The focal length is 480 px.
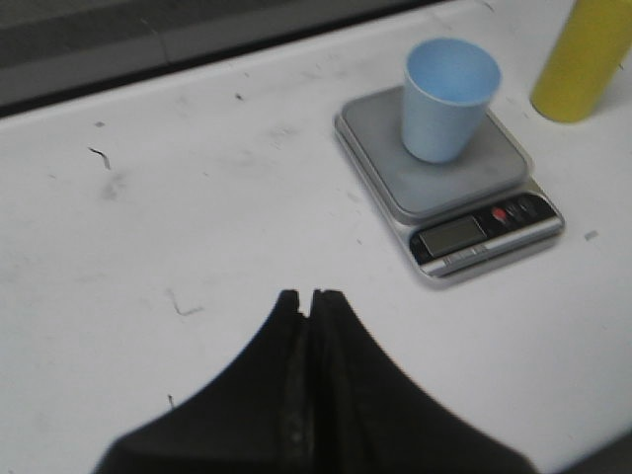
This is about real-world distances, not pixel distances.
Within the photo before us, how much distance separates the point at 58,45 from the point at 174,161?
156 mm

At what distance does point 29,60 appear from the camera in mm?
477

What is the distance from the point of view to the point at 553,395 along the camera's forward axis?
36.7cm

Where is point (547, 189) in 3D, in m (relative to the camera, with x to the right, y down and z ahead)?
(0.225, -0.025, 0.476)

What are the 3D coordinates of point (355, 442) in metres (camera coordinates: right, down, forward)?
(0.005, 0.030, 0.064)

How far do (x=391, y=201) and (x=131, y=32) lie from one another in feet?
1.034

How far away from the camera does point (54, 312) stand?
15.50 inches

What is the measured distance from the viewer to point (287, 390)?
7.5 cm

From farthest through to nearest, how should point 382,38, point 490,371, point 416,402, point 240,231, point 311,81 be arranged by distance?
point 382,38 > point 311,81 > point 240,231 > point 490,371 > point 416,402

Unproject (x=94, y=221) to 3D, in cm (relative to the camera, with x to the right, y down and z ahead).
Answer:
(-20.2, 0.6, 44.4)

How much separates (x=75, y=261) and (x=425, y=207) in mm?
305

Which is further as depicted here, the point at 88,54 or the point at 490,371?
the point at 88,54

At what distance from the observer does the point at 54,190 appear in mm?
462

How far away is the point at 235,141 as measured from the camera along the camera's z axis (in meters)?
0.501

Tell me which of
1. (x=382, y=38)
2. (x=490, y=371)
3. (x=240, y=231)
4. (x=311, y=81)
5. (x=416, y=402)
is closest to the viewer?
(x=416, y=402)

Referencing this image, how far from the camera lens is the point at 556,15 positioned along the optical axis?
63.1 cm

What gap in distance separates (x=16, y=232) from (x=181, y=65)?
251 millimetres

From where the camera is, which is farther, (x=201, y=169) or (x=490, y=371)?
(x=201, y=169)

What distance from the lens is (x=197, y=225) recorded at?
44.3cm

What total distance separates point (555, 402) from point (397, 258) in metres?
0.161

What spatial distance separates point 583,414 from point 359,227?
224 mm

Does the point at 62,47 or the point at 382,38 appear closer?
the point at 62,47

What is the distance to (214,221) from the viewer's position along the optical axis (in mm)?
447
